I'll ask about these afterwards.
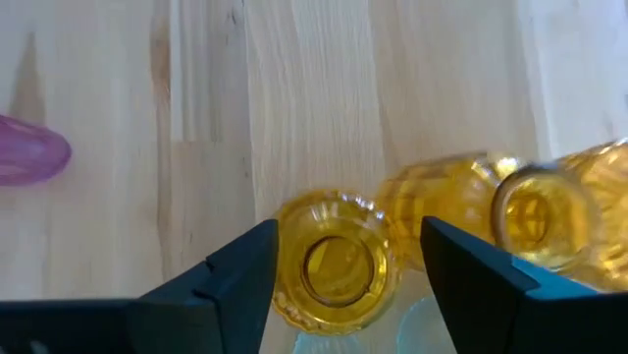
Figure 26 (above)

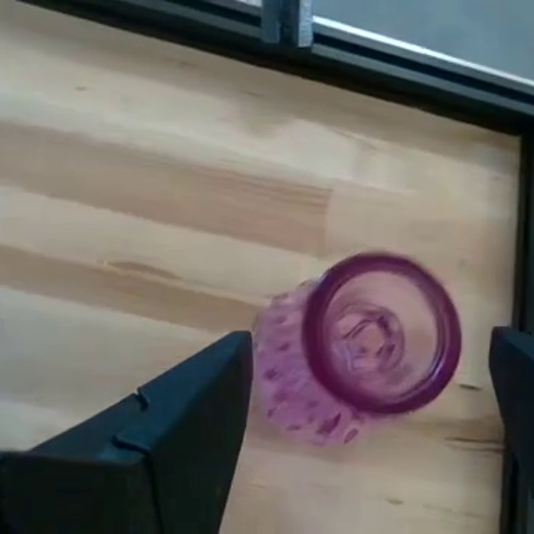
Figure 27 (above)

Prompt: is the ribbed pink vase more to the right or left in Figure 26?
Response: left

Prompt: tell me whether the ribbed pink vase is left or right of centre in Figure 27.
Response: right

